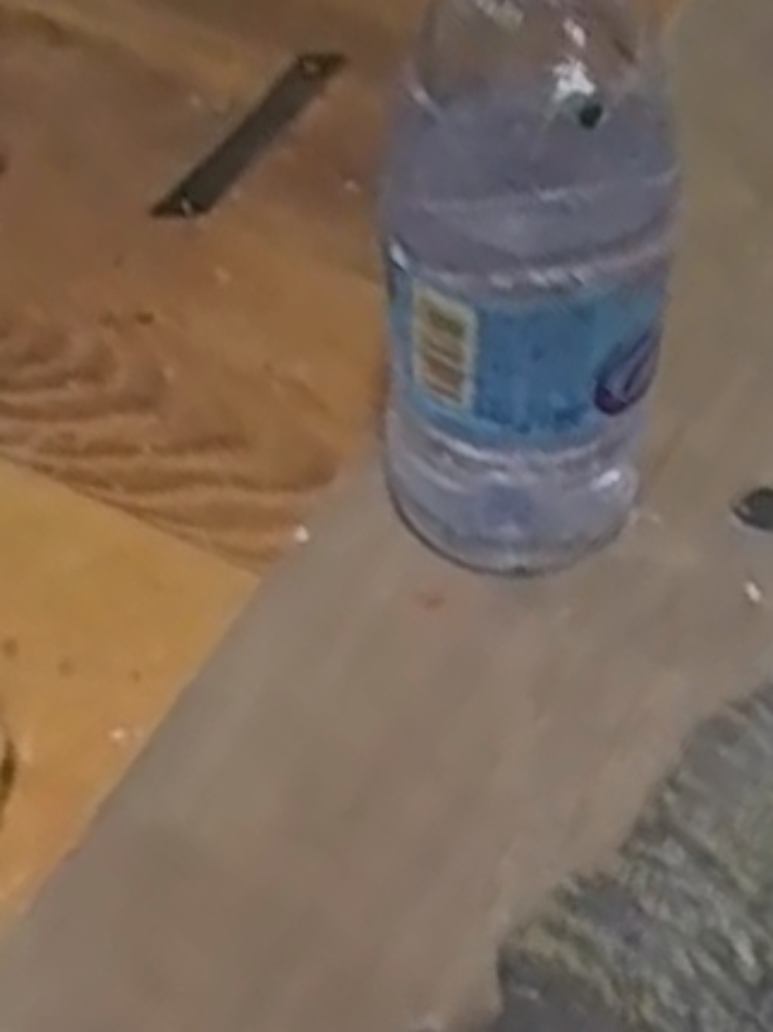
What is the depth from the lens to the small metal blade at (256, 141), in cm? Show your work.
Edges: (333, 52), (172, 217)
Physical size across the line of sight ≈ 7.7 cm
Apparent size = √((333 − 172)² + (217 − 52)²) = 231 px
Focal length ≈ 1750 px
Distance = focal length × physical size ÷ apparent size = 1750 × 7.7 ÷ 231 = 58.3 cm
